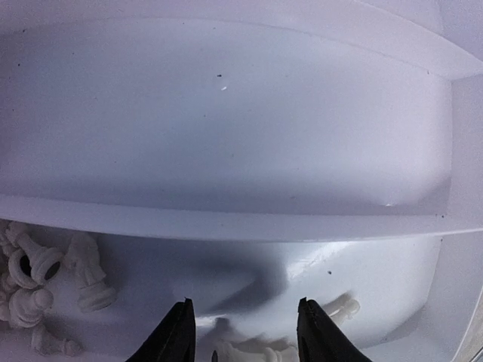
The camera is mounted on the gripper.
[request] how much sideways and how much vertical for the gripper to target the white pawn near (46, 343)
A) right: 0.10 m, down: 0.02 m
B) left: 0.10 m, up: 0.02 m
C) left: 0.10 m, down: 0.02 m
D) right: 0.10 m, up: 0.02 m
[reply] C)
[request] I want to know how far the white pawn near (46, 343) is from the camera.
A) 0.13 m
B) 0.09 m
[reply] B)
